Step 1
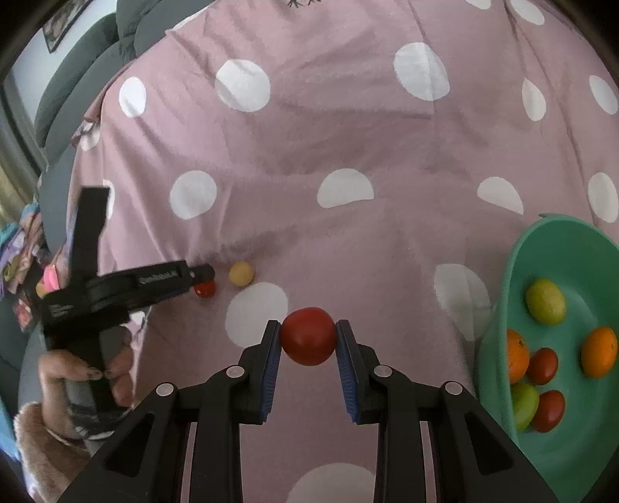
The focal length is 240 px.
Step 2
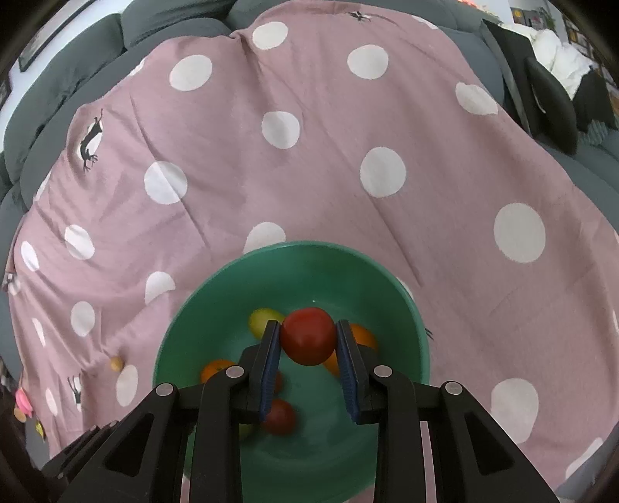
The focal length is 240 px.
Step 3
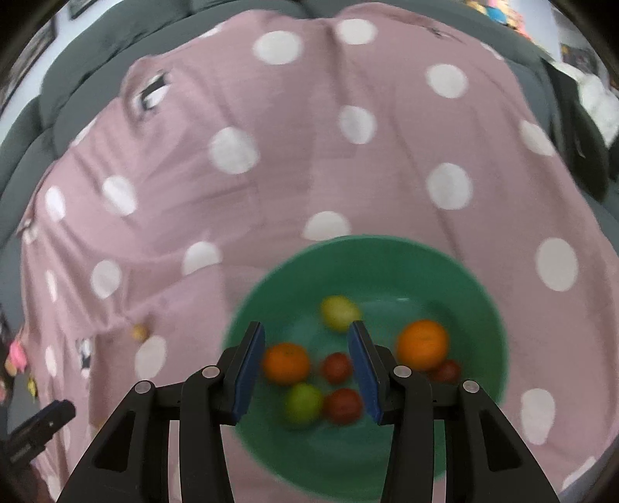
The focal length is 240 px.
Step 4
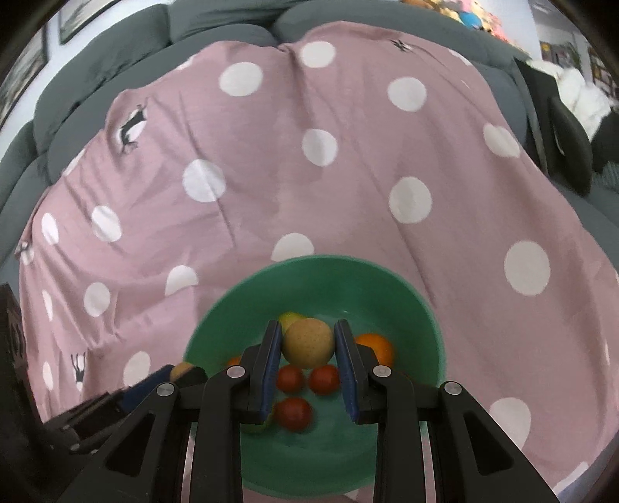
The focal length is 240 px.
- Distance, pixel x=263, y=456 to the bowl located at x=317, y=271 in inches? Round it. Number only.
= 7
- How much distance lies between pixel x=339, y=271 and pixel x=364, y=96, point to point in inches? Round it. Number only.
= 12
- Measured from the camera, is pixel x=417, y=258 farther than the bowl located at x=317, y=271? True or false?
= true
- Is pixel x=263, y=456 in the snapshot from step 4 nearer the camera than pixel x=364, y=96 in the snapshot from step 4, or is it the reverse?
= pixel x=263, y=456 in the snapshot from step 4
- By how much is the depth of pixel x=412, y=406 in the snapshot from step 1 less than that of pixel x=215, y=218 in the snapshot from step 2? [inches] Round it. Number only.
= 11
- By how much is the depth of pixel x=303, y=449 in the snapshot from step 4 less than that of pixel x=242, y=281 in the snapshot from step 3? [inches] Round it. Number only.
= 5
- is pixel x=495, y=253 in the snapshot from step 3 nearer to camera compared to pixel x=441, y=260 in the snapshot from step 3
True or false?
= false
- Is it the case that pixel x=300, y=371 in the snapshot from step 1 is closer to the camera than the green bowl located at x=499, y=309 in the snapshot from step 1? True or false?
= false
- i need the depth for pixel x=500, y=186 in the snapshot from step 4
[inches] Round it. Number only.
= 9
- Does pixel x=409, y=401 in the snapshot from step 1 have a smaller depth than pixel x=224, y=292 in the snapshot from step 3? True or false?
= true
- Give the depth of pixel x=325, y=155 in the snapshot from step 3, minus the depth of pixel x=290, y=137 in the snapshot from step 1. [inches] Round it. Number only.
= 4
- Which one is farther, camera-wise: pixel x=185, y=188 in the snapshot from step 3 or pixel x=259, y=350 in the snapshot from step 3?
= pixel x=185, y=188 in the snapshot from step 3
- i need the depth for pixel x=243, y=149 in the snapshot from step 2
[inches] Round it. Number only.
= 13
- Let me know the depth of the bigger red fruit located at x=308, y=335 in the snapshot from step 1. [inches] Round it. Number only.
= 4
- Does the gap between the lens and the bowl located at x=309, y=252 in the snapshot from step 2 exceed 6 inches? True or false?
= true
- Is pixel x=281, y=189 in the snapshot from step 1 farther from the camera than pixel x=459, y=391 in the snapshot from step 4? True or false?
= true
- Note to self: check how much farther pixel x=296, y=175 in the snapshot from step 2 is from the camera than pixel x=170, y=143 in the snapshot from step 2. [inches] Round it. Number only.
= 3
